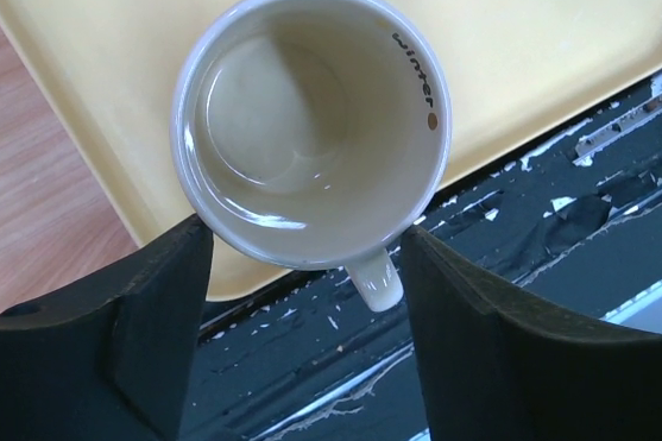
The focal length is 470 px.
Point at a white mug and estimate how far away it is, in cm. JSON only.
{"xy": [313, 111], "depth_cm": 18.7}
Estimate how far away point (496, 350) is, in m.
0.074
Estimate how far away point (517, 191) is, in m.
0.255
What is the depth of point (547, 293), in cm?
26.6
